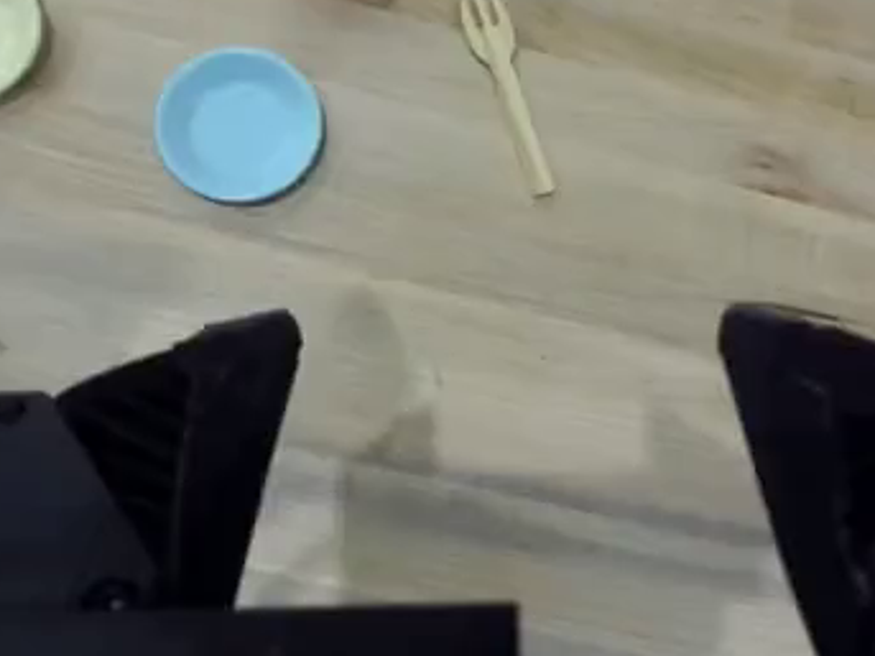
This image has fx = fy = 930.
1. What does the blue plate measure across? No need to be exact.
8 cm
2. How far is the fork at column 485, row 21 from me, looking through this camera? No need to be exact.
49 cm
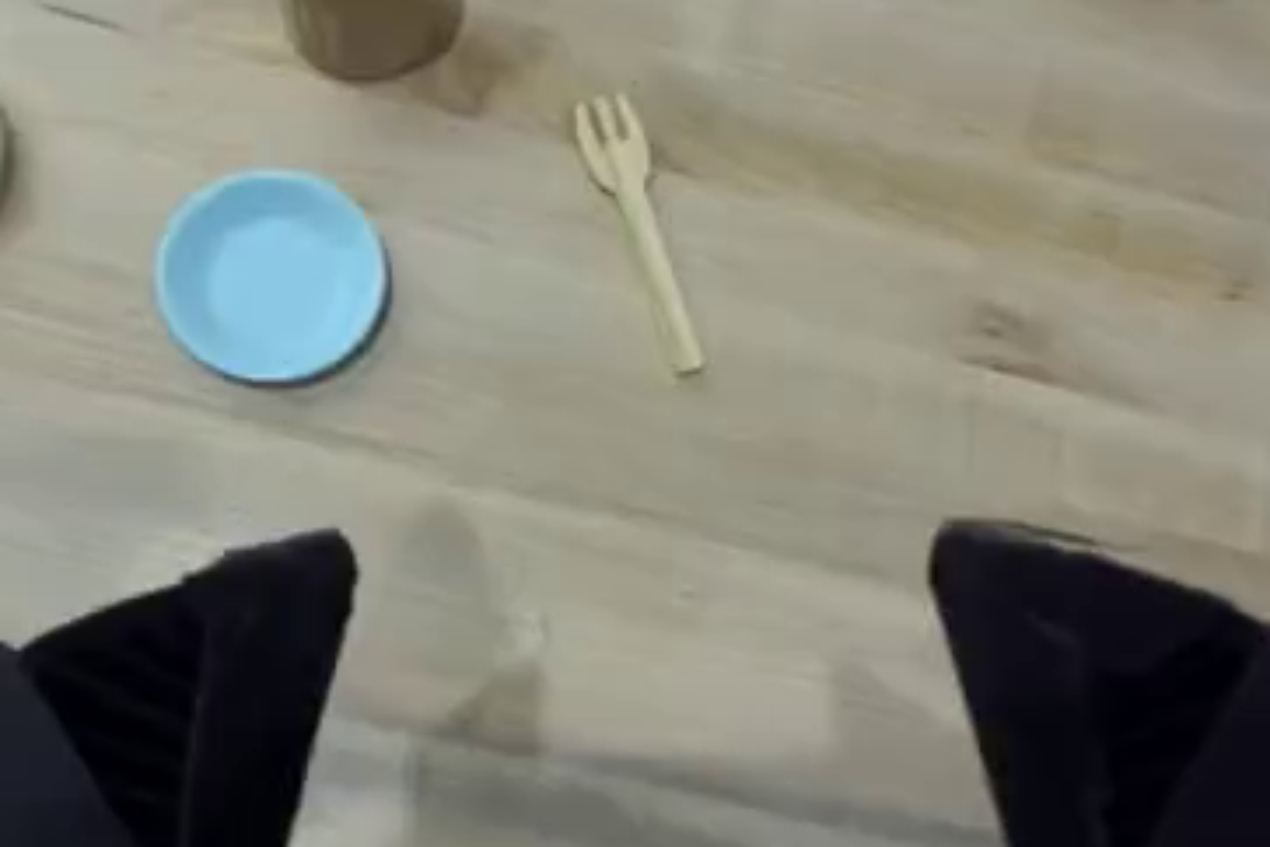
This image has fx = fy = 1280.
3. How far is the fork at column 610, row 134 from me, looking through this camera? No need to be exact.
49 cm
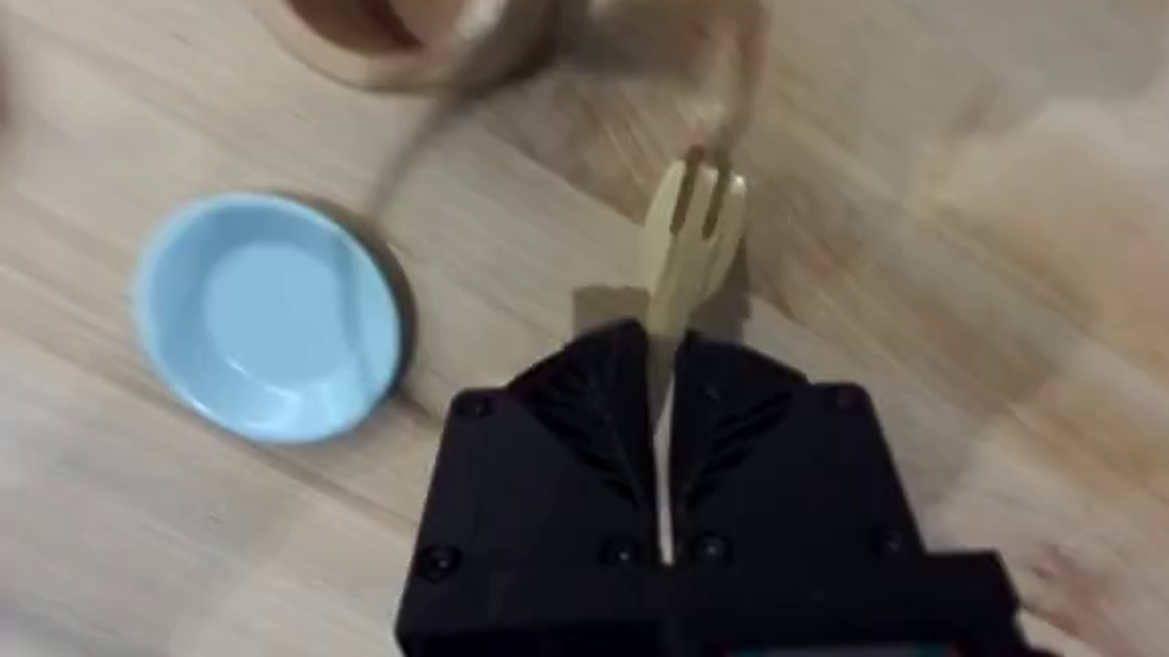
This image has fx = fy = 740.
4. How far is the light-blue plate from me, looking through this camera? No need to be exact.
23 cm
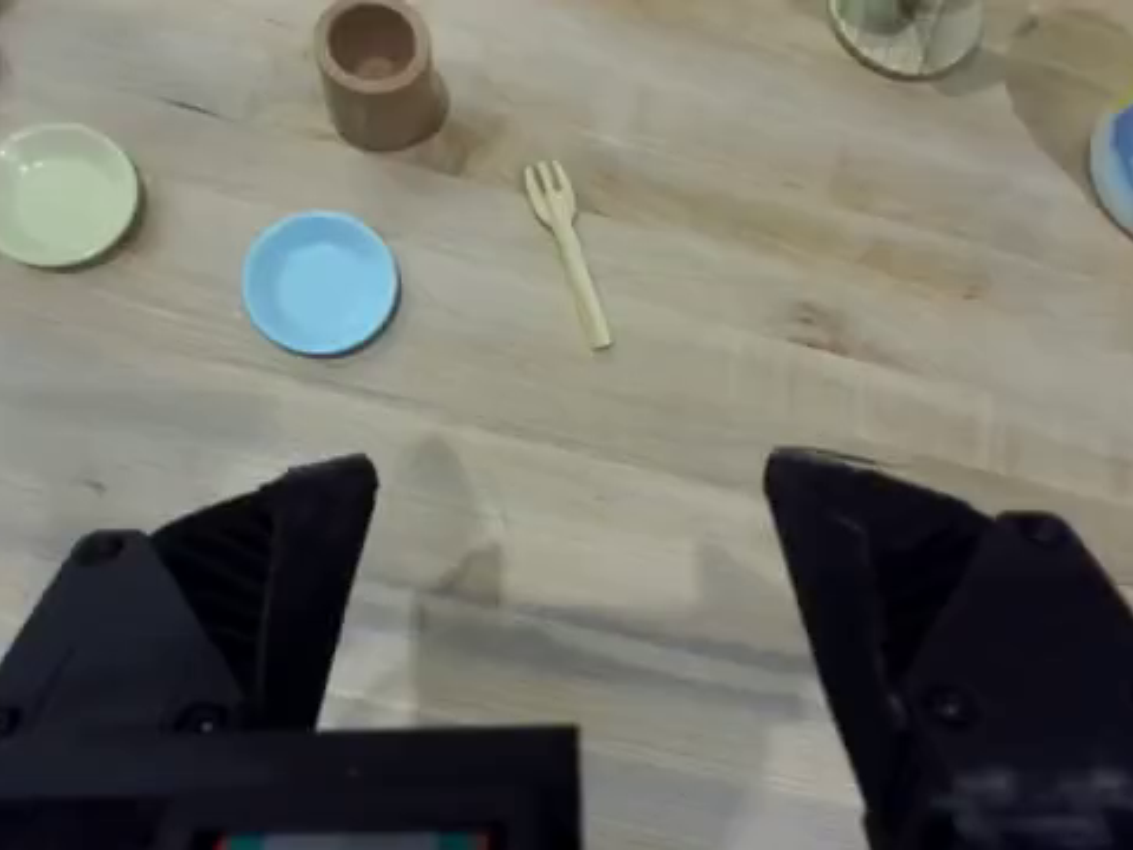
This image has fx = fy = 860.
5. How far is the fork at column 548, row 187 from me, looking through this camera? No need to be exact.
49 cm
